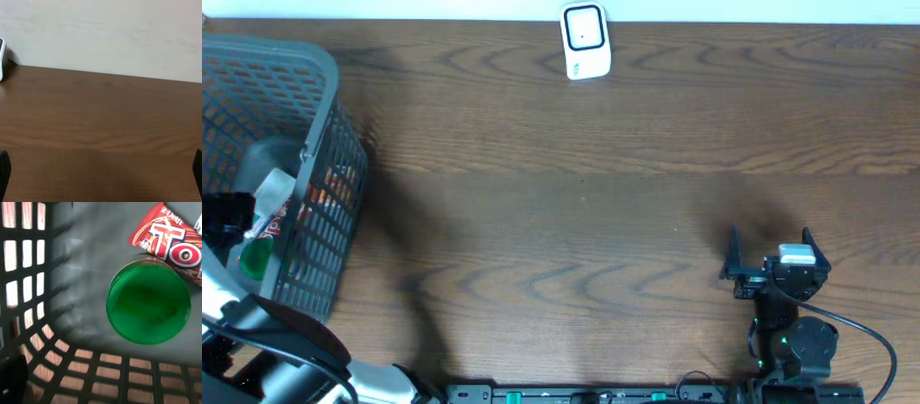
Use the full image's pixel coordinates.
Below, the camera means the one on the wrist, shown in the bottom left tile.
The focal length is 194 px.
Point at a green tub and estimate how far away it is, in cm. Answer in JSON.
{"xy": [148, 301], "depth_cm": 14.6}
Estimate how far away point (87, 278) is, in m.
0.236
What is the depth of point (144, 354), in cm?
24.8
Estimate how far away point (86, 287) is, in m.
0.240
